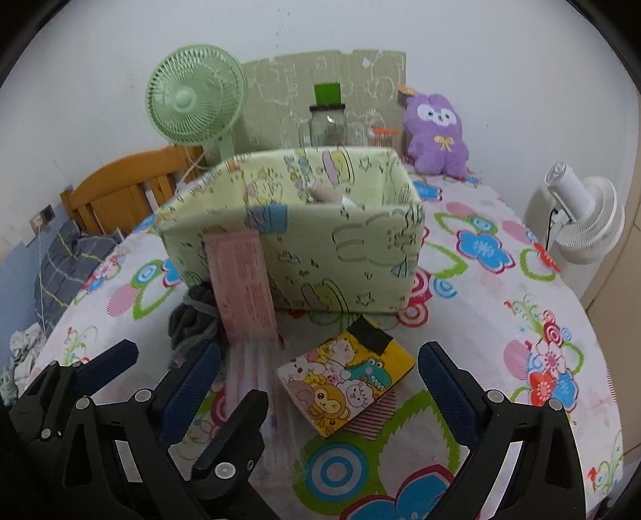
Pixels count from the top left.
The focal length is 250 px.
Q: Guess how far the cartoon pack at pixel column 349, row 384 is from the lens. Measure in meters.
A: Roughly 0.133 meters from the viewpoint.
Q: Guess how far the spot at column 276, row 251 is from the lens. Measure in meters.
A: Roughly 0.165 meters from the viewpoint.
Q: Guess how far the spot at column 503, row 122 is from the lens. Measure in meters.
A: Roughly 0.424 meters from the viewpoint.
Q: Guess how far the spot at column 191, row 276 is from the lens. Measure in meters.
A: Roughly 0.191 meters from the viewpoint.
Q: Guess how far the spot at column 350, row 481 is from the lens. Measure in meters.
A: Roughly 0.106 meters from the viewpoint.
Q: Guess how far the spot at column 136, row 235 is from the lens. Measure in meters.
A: Roughly 0.374 meters from the viewpoint.
